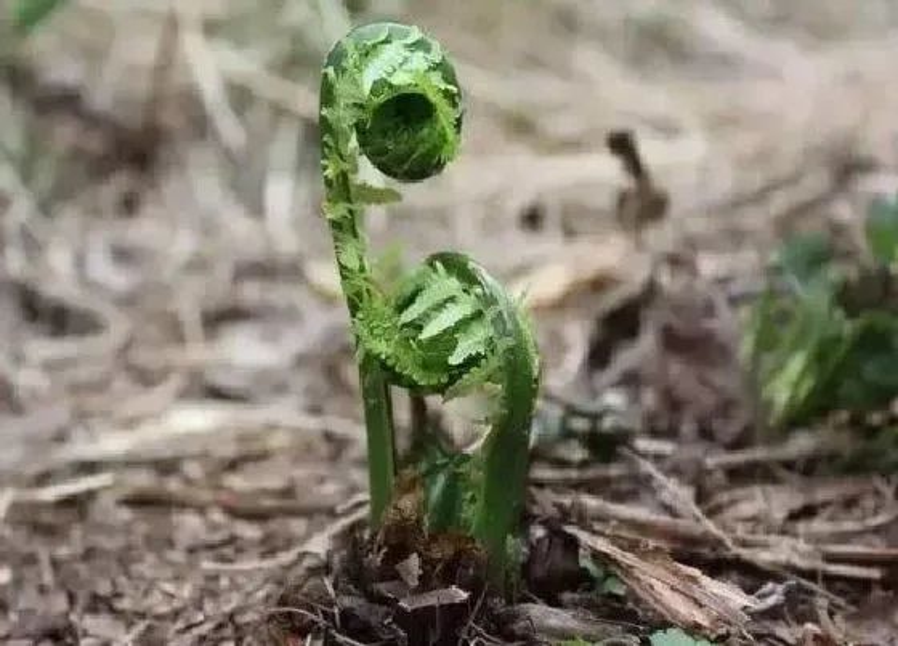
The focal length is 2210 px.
(1) Which would measure longer end to end, the green weed sprout or the dry stick @ (x=719, y=532)?
Solution: The green weed sprout.
(2) Based on this photo, what's the distance between the green weed sprout @ (x=435, y=297) and the dry stick @ (x=719, y=532) in meters?
Solution: Close to 0.109 m.
(3) Is it the green fern leaf @ (x=449, y=318) or the dry stick @ (x=719, y=532) that's farther from the camera?
Solution: My answer is the dry stick.
(4) Tell me how far into the scene the green weed sprout sits, measured from the camera. (in meters)
Solution: It's about 0.463 m away.
